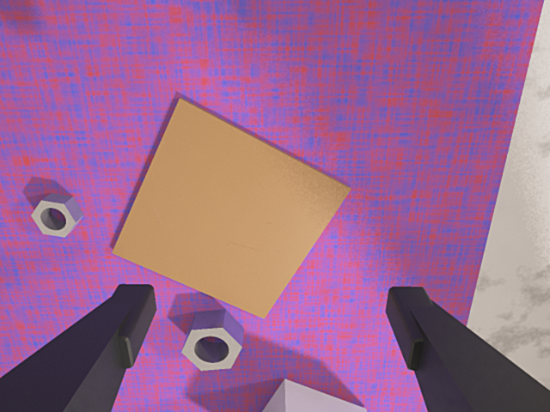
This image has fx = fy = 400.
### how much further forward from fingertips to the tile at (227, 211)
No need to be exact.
7 centimetres along the approach axis.

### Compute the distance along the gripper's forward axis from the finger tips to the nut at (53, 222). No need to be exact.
Roughly 7 centimetres ahead of the tips.

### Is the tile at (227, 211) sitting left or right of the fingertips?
Left for the tile at (227, 211).

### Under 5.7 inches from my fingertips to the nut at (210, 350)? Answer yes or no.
Yes

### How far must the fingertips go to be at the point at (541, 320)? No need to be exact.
roughly 17 centimetres

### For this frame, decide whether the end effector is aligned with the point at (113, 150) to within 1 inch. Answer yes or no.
No

